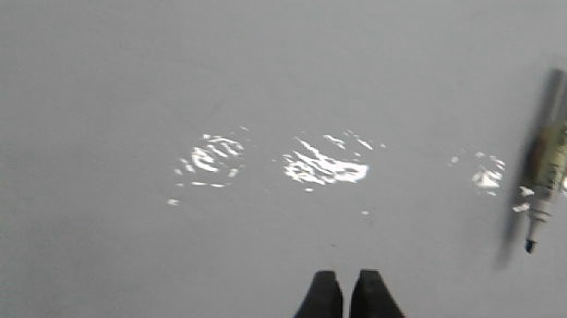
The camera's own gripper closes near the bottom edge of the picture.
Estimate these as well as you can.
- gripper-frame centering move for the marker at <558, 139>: 130 mm to the right, then 33 mm down
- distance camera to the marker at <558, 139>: 326 mm
